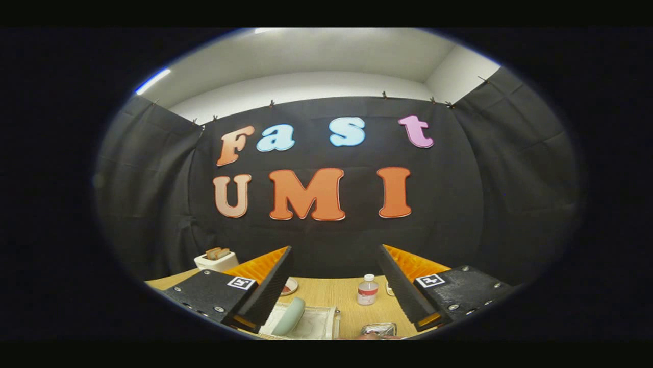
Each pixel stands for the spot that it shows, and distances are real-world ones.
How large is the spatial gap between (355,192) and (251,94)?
51.15 inches

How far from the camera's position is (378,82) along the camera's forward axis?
3.766 ft

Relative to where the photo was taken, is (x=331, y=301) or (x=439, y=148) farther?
(x=439, y=148)

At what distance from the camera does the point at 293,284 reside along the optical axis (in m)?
0.630

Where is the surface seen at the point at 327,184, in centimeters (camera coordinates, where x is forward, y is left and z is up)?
(73.1, 1.8, 3.0)

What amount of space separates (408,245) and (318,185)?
1.694 feet

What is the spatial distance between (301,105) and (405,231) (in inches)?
35.99

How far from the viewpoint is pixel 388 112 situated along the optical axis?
0.767 metres

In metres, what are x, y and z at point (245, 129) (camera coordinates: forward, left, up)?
(0.824, 0.500, 0.412)

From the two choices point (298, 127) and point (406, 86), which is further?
point (406, 86)

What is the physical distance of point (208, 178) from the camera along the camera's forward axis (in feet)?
2.675

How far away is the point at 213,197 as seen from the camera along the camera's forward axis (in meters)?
0.802

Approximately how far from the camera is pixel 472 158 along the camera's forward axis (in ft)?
2.294

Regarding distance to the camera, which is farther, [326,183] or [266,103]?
[266,103]

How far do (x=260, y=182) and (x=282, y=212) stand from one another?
20.9 cm

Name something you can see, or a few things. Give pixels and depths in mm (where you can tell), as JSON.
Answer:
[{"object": "wooden table", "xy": [331, 293], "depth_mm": 582}, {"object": "whitish dish rack", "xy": [319, 323]}, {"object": "pale green plate", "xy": [289, 316]}, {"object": "white toaster", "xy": [218, 264], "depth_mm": 528}, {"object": "small bottle", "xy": [368, 289], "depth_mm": 437}]

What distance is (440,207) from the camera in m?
0.680

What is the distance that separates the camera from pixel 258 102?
3.546 feet
